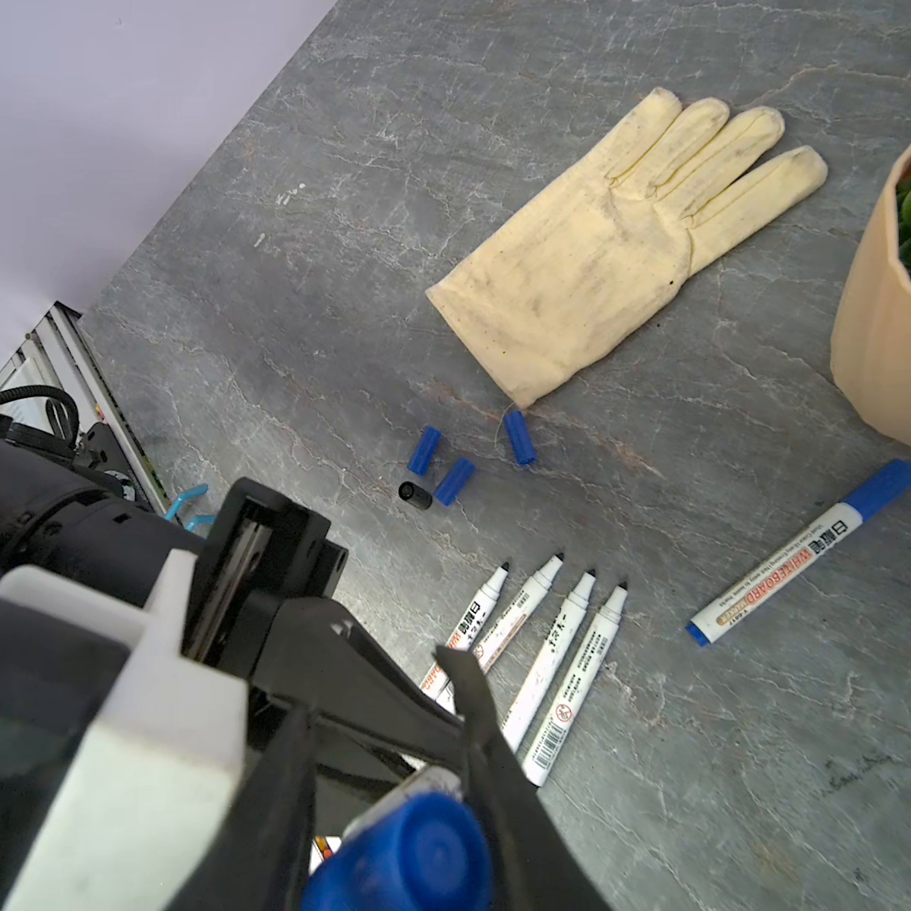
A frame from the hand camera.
To centre the cream glove in the shot, which way should the camera pan, left or right?
right
If this photo were flipped top-to-bottom, on which side of centre would the cream glove be: left or right?
right
